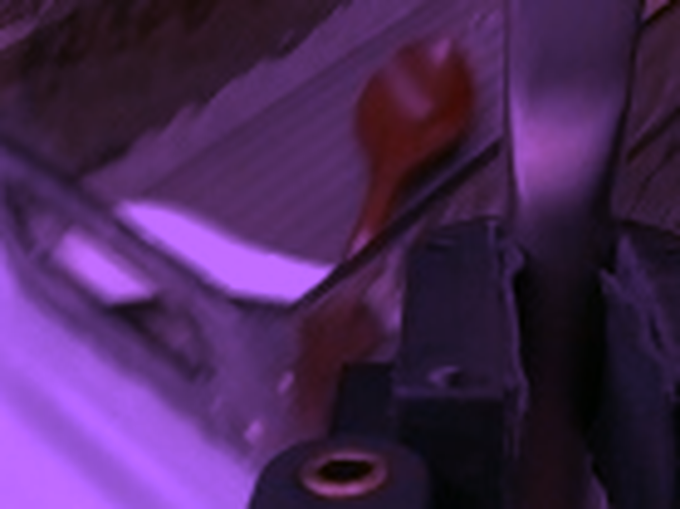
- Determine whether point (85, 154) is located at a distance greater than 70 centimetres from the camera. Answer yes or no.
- no
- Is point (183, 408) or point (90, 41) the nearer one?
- point (183, 408)
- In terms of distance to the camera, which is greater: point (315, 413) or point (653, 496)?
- point (315, 413)
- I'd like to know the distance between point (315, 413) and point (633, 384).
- approx. 16.8 centimetres
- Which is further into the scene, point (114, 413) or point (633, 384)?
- point (114, 413)
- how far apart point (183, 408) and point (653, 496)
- approx. 23.1 centimetres
